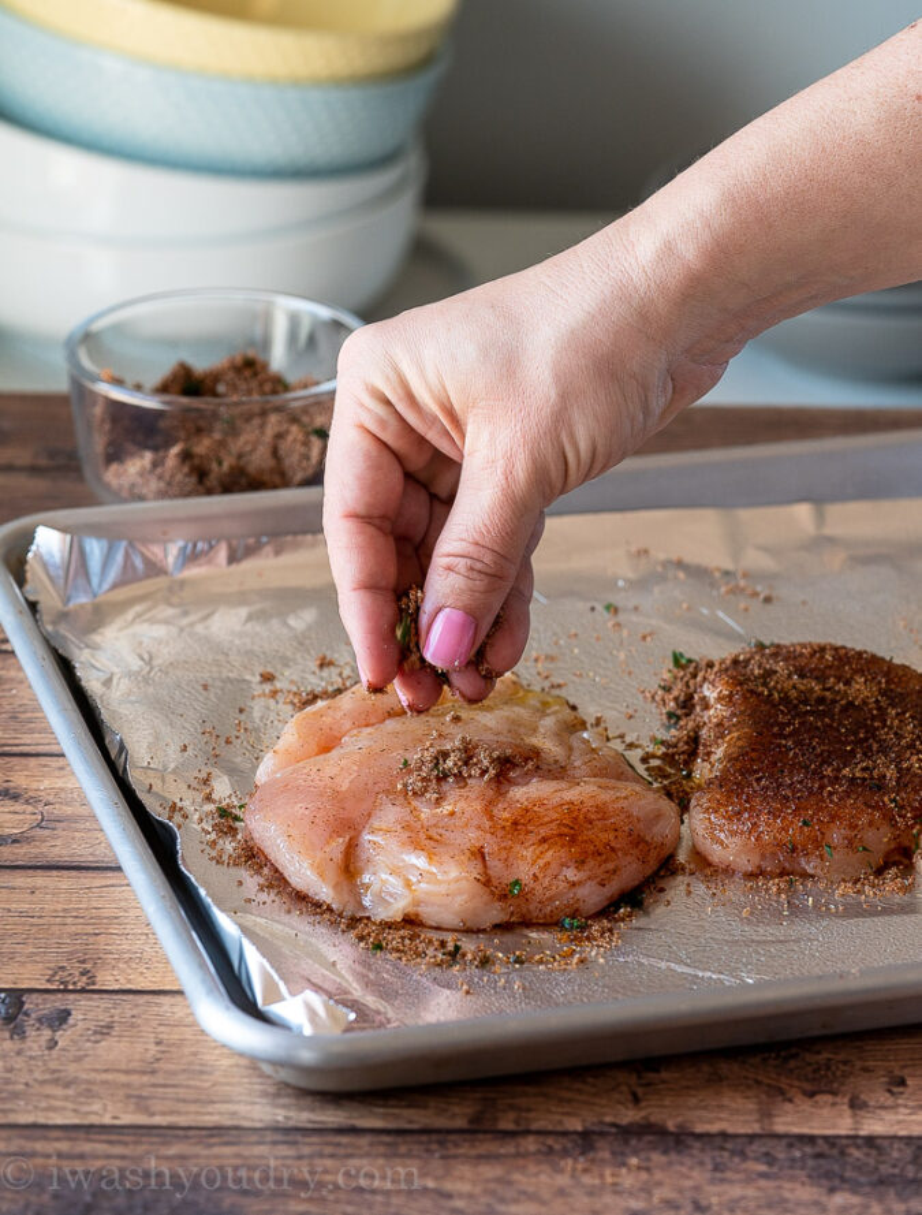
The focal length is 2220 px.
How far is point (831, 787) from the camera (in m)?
0.790
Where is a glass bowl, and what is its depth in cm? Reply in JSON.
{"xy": [191, 418], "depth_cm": 96.4}
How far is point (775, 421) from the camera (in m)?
1.094
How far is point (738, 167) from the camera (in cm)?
72.0
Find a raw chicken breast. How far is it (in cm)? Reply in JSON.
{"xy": [458, 811], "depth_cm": 76.3}
